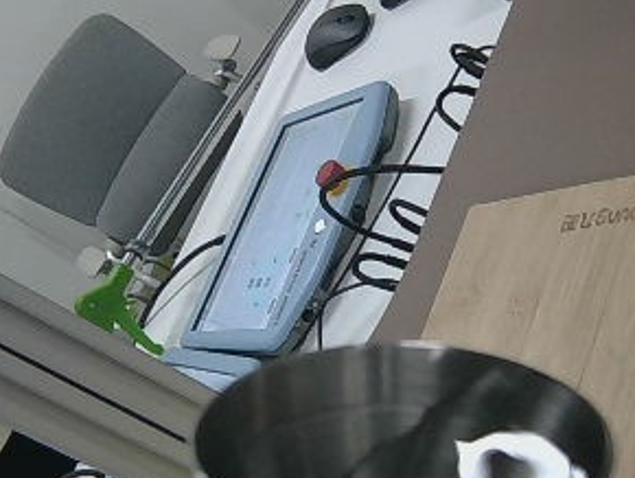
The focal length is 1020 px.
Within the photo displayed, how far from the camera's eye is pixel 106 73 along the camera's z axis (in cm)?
223.3

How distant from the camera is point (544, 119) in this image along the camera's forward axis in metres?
0.614

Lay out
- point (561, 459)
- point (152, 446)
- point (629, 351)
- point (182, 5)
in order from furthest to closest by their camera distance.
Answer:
point (182, 5) → point (152, 446) → point (629, 351) → point (561, 459)

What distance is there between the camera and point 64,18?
2.567m

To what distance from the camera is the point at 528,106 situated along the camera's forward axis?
63.5 centimetres

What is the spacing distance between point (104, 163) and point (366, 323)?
1.509 meters

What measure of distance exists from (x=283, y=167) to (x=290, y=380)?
93.4 cm

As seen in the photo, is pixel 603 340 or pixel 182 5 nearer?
pixel 603 340

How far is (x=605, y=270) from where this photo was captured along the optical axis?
47.9cm

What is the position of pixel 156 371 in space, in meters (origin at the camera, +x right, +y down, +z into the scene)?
(-0.083, 0.069, 0.528)

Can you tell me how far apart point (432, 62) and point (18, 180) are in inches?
54.52

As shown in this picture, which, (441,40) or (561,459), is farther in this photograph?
(441,40)

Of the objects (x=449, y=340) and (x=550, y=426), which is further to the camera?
(x=449, y=340)

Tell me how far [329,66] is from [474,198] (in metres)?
0.638

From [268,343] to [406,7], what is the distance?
1.448 ft

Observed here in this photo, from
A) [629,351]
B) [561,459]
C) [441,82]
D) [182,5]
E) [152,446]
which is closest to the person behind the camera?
[561,459]

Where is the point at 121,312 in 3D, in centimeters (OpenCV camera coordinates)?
(-22.4, 8.4, 116.4)

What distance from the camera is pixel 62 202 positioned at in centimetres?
221.9

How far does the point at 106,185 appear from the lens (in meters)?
2.256

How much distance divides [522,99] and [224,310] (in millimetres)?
488

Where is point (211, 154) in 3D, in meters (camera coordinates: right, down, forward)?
(-0.137, -0.109, 1.312)

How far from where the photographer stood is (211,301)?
3.586 feet

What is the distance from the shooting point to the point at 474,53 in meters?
0.780
